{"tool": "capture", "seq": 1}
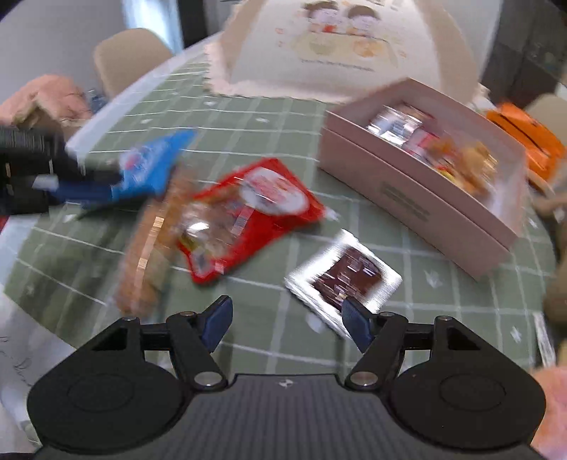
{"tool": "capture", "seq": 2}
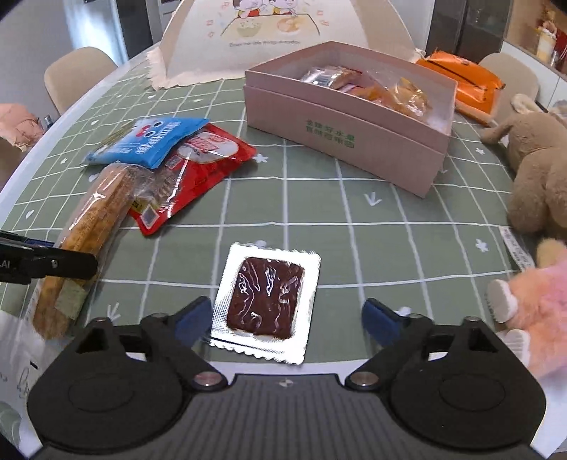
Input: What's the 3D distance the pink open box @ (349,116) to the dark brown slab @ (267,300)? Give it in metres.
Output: 0.159 metres
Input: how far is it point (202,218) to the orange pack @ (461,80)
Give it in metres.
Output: 0.429 metres
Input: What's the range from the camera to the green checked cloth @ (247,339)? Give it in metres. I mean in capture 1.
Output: 0.175 metres
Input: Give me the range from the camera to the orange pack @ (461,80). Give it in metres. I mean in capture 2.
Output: 0.295 metres
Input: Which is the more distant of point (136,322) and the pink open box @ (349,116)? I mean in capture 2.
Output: the pink open box @ (349,116)
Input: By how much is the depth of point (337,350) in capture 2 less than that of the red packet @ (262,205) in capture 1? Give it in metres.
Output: 0.070 metres
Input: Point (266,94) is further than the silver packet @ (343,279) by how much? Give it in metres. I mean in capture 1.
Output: 0.175 metres
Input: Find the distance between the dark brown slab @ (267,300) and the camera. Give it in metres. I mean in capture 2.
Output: 0.162 metres
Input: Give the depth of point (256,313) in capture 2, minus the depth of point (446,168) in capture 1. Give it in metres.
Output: -0.092 metres
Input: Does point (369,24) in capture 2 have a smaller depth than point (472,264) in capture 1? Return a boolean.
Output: false
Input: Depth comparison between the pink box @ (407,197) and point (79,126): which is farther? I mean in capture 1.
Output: point (79,126)
